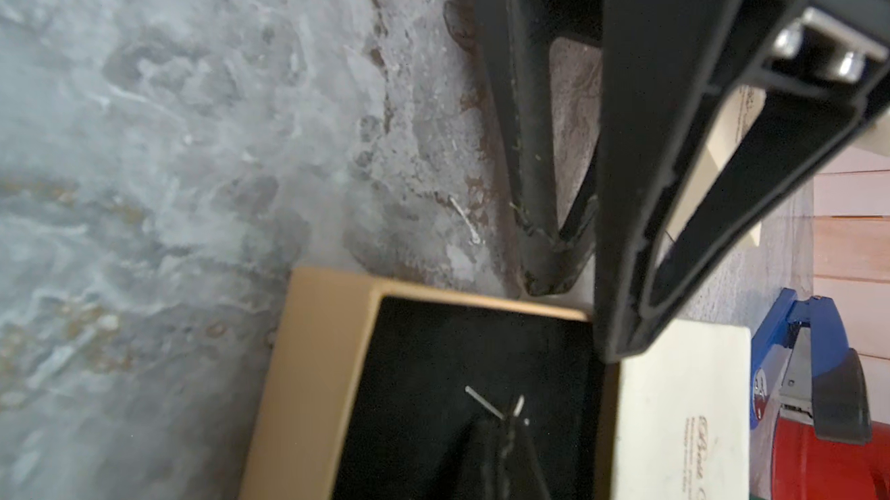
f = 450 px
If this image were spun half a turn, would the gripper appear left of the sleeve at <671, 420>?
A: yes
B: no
B
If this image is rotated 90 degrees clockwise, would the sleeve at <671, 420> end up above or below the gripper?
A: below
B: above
A
